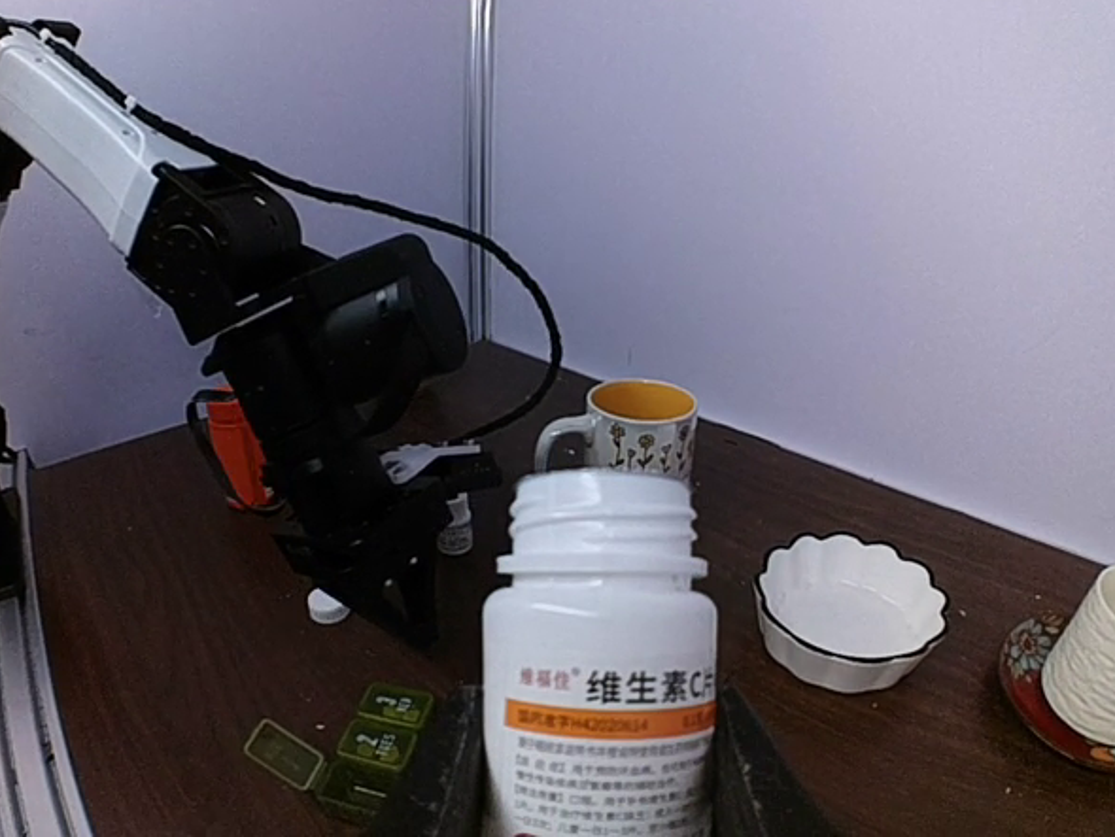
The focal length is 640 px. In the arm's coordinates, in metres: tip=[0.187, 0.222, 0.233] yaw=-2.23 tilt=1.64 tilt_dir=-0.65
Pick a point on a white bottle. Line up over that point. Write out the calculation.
White bottle: pixel (603, 633)
Going straight down, the gripper lands at: (603, 723)
Error right in the image ≈ 0.000 m
Error up in the image ≈ -0.008 m, after correcting for the viewing angle (in raw pixels, the point is above the landing spot)
Image right, in the arm's axes = (cos(yaw), sin(yaw)) = (cos(-2.23), sin(-2.23)) = (-0.612, -0.790)
Image up, in the arm's axes = (-sin(yaw), cos(yaw)) = (0.790, -0.612)
Move = error right × image right + error up × image up = 0.000 × (-0.612, -0.790) + (-0.008) × (0.790, -0.612) = (-0.006, 0.005) m
Goal = tip + move = (0.187, 0.222) + (-0.006, 0.005) = (0.181, 0.227) m
Distance to move = √((-0.006)² + 0.005²) = 0.008 m
Lined up before moving (within 0.02 m)? 0.008 < 0.02, so yes
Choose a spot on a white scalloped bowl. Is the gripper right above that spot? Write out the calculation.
White scalloped bowl: pixel (851, 611)
Going straight down, the gripper lands at: (603, 723)
Error right in the image ≈ 0.191 m
Error up in the image ≈ 0.276 m
Image right, in the arm's axes = (cos(yaw), sin(yaw)) = (cos(-2.23), sin(-2.23)) = (-0.612, -0.790)
Image up, in the arm's axes = (-sin(yaw), cos(yaw)) = (0.790, -0.612)
Move = error right × image right + error up × image up = 0.191 × (-0.612, -0.790) + 0.276 × (0.790, -0.612) = (0.101, -0.320) m
Goal = tip + move = (0.187, 0.222) + (0.101, -0.320) = (0.288, -0.098) m
Distance to move = √(0.101² + (-0.320)²) = 0.336 m
Lined up (within 0.02 m)? 0.336 ≥ 0.02, so no
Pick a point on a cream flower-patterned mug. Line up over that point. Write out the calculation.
Cream flower-patterned mug: pixel (635, 426)
Going straight down, the gripper lands at: (603, 723)
Error right in the image ≈ 0.030 m
Error up in the image ≈ 0.357 m
Image right, in the arm's axes = (cos(yaw), sin(yaw)) = (cos(-2.23), sin(-2.23)) = (-0.612, -0.790)
Image up, in the arm's axes = (-sin(yaw), cos(yaw)) = (0.790, -0.612)
Move = error right × image right + error up × image up = 0.030 × (-0.612, -0.790) + 0.357 × (0.790, -0.612) = (0.264, -0.242) m
Goal = tip + move = (0.187, 0.222) + (0.264, -0.242) = (0.451, -0.020) m
Distance to move = √(0.264² + (-0.242)²) = 0.358 m
Lined up before moving (within 0.02 m)? 0.358 ≥ 0.02, so no
